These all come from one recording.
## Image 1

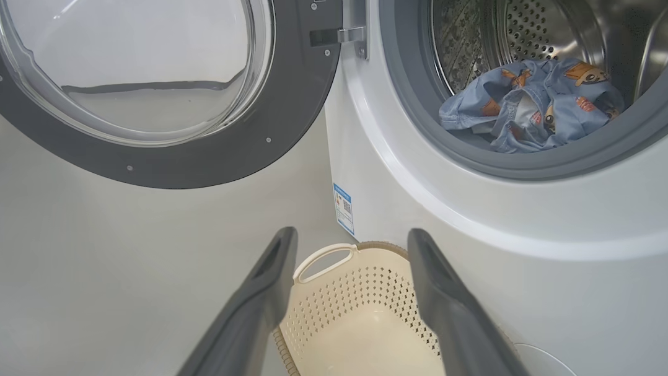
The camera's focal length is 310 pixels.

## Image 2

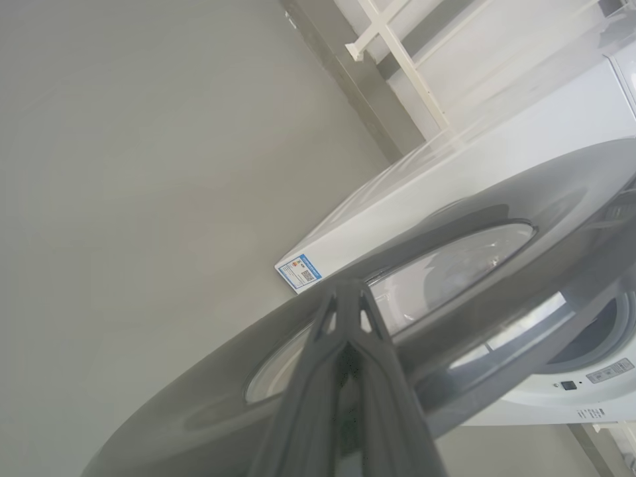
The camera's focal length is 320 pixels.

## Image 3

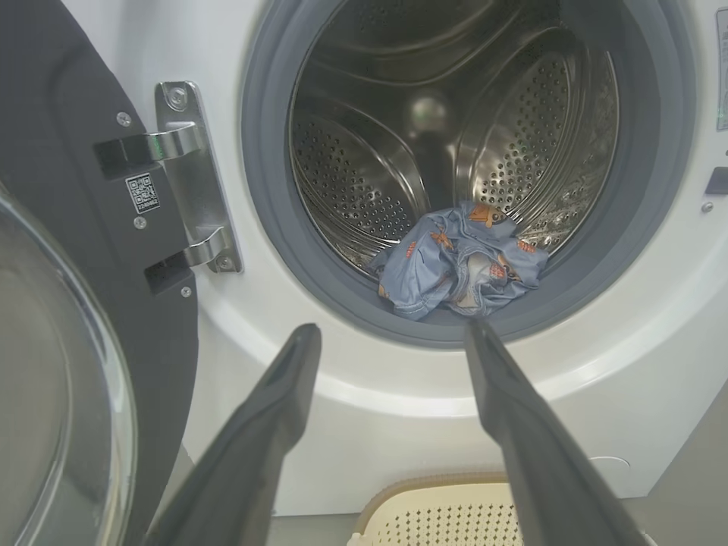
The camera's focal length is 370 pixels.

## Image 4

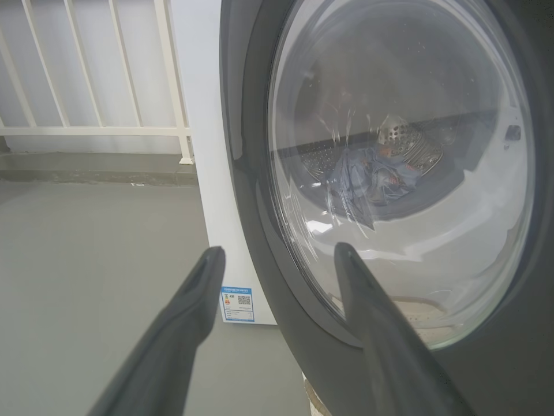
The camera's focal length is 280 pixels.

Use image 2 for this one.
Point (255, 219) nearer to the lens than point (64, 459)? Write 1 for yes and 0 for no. 0
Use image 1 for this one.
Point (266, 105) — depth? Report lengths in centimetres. It's about 44.9 cm away.
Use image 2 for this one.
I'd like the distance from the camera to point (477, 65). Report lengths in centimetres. That's 98.6 cm.
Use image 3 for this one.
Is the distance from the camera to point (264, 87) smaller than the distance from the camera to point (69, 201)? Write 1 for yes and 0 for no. 0
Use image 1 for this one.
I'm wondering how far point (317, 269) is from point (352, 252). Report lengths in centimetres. roughly 6.2 cm
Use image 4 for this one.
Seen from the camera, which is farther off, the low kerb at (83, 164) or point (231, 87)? the low kerb at (83, 164)
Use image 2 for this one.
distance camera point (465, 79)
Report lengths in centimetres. That's 102.4 cm.
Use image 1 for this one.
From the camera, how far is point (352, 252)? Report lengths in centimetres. It's 48.0 cm away.
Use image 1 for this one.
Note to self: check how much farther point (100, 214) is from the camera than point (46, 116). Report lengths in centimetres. Estimated 45.9 cm.
